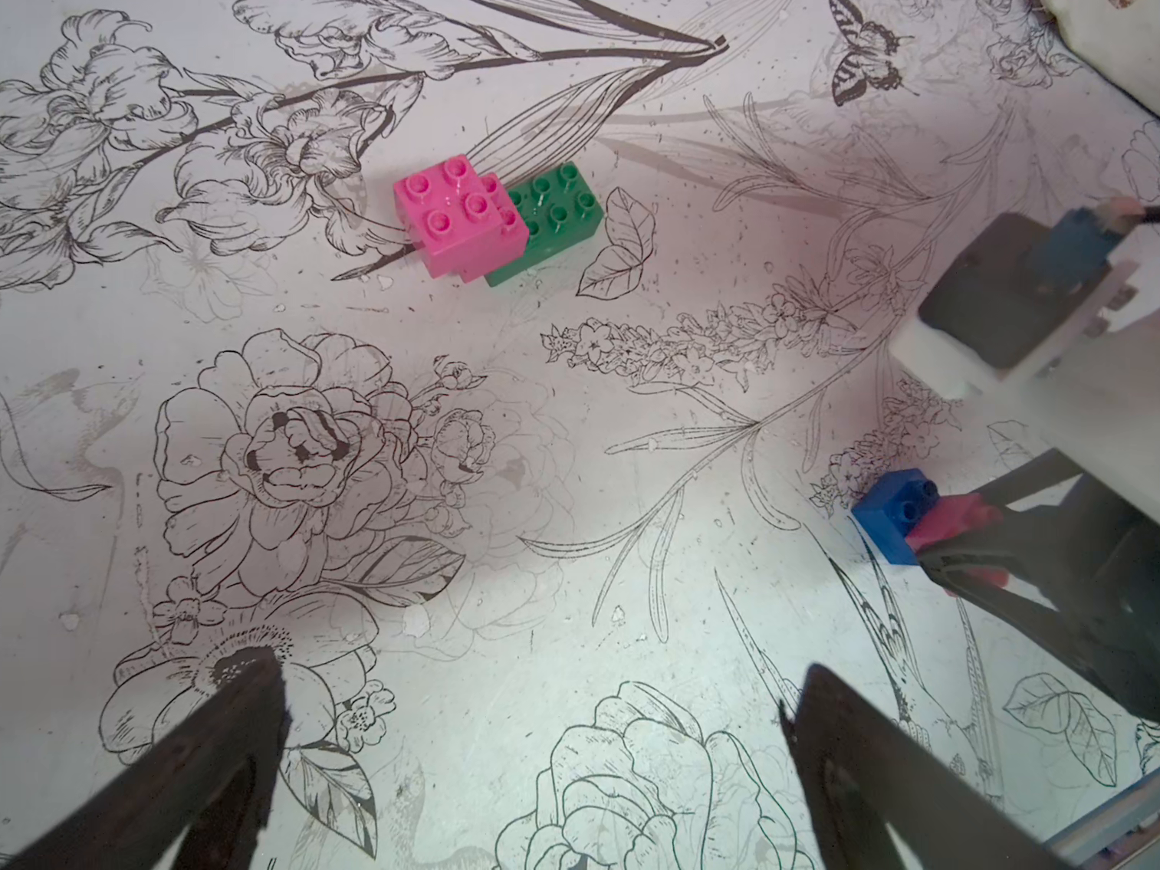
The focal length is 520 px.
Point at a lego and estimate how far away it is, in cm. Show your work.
Location: (900, 497)
Edges: (875, 546), (933, 483)
Span in the image = √((933 - 875)² + (546 - 483)²) = 86 px
Actual span ≈ 3.9 cm
Depth = focal length · actual span / span in the image = 520 · 3.9 / 86 = 23.6 cm
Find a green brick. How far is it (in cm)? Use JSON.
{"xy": [558, 204], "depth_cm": 24.6}
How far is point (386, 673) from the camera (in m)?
0.208
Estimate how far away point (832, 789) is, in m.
0.085
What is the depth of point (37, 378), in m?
0.211
